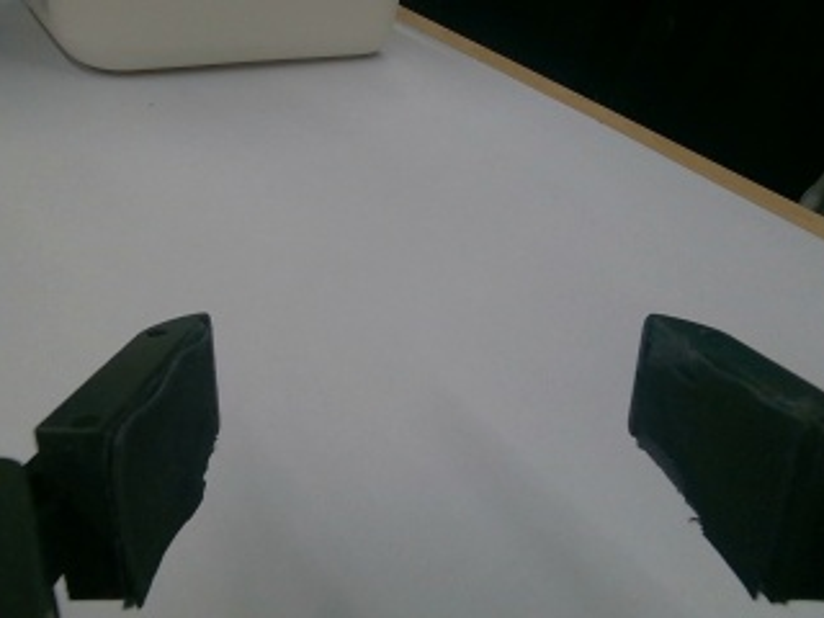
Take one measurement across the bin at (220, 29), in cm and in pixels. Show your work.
Physical size: about 23.0 cm
Edges: (52, 36), (387, 36)
Size in pixels = 387 - 52 = 335 px
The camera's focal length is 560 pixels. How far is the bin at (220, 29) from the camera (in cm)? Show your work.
Distance from the camera = focal length * physical size / size in pixels = 560 * 23.0 / 335 = 38.4 cm
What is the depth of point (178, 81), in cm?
35.1
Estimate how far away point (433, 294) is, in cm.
23.6
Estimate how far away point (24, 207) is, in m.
0.233
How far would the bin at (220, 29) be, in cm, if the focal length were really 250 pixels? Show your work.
Distance from the camera = focal length * physical size / size in pixels = 250 * 23.0 / 335 = 17.2 cm
